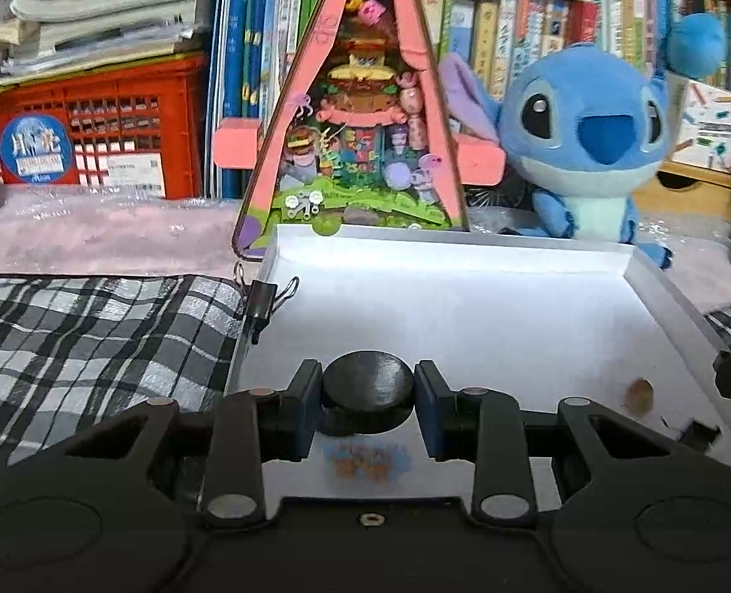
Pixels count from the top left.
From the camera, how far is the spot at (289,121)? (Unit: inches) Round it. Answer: Roughly 11 in from the viewpoint.
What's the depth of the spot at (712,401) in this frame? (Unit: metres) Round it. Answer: It's roughly 0.24 m from the lens.
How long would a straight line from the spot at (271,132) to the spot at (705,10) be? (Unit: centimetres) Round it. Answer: 49 cm or so.
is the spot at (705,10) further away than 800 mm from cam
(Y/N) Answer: N
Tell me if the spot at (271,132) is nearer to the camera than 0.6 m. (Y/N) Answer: Y
